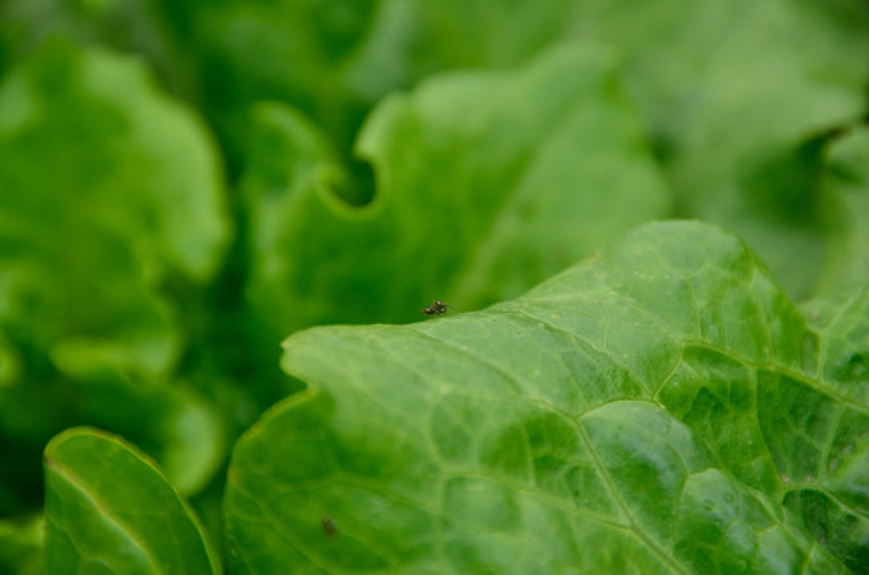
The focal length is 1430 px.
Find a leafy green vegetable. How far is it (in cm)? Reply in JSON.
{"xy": [449, 194], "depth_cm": 36.5}
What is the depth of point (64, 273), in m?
0.375
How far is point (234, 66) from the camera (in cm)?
40.2
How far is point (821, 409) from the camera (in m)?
0.291
